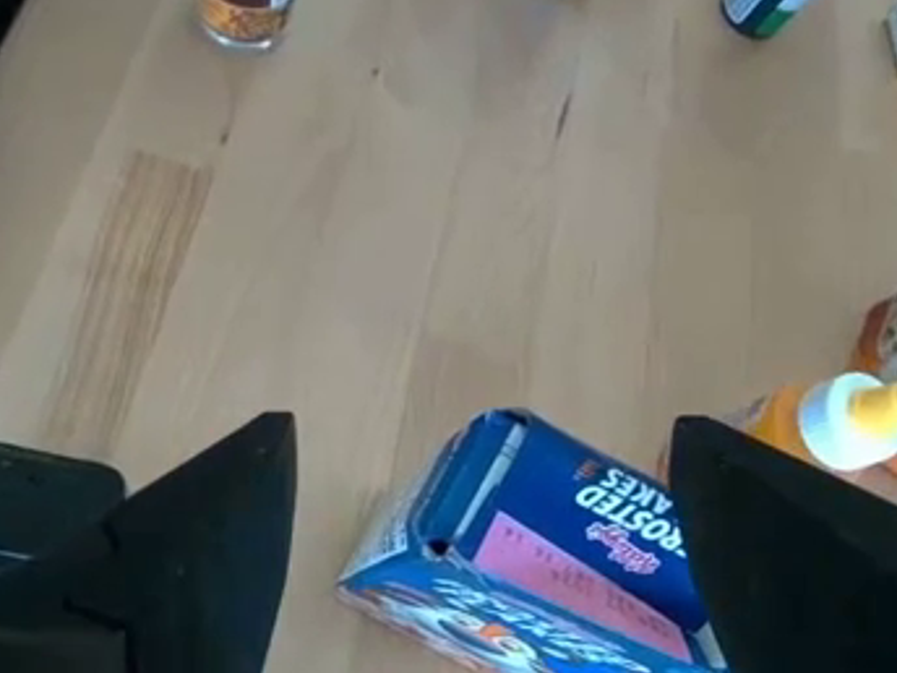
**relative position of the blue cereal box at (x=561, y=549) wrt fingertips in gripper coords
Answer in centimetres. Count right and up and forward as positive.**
2.2, -5.9, 5.9

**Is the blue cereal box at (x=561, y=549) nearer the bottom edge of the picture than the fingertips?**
yes

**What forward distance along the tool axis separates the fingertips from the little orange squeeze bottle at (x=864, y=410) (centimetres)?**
12.2

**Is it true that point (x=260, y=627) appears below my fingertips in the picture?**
yes

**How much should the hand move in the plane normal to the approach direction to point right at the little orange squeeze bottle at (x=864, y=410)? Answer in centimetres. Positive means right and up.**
11.9, -5.8

